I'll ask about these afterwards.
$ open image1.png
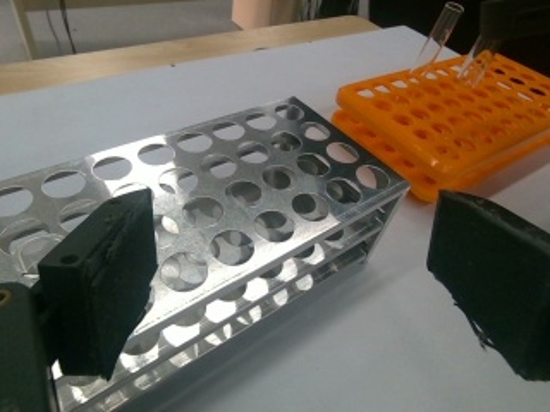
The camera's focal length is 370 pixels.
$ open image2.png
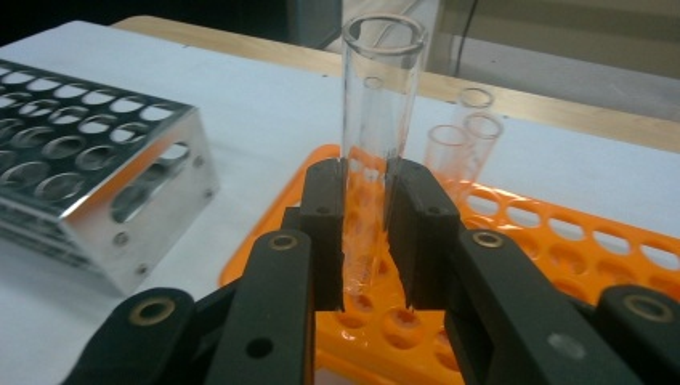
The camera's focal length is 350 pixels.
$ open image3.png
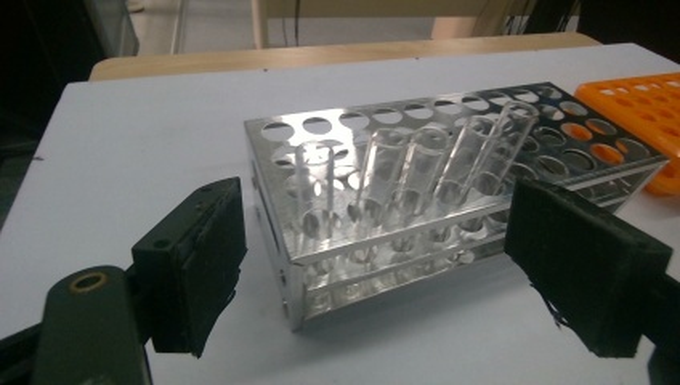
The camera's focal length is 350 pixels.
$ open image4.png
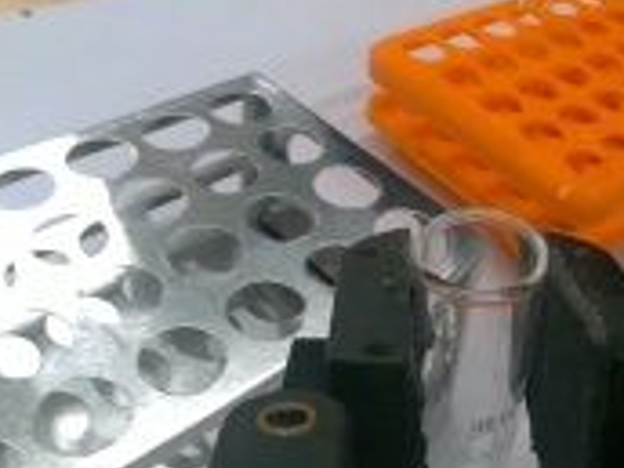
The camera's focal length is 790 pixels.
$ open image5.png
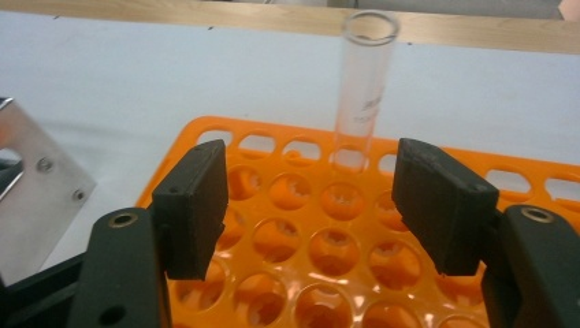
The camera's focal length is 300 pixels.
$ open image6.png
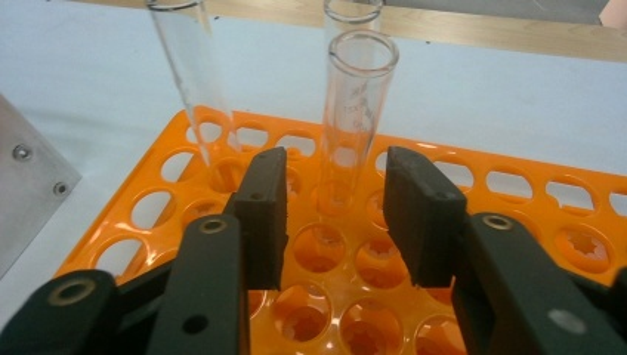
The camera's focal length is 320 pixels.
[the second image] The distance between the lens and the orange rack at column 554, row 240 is 184mm.
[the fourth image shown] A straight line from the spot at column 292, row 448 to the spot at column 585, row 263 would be 47mm long.
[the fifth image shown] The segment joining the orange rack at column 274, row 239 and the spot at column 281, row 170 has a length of 33mm.
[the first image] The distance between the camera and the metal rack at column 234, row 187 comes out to 185mm.
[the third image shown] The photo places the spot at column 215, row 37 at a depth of 2109mm.
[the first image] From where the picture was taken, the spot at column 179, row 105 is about 357mm away.
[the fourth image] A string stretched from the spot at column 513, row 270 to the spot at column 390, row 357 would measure 26mm.
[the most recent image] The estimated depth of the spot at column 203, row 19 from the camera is 92mm.
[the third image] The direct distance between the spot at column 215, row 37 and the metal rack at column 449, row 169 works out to 2285mm.
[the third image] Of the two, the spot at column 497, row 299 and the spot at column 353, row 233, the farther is the spot at column 497, row 299.
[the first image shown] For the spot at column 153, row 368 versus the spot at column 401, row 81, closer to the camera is the spot at column 153, row 368.
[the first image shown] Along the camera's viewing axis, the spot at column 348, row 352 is 214mm out.
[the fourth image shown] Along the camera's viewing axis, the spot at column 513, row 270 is 98mm out.
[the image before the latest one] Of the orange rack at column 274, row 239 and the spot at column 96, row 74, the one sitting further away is the spot at column 96, row 74.
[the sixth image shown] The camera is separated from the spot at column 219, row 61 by 271mm.
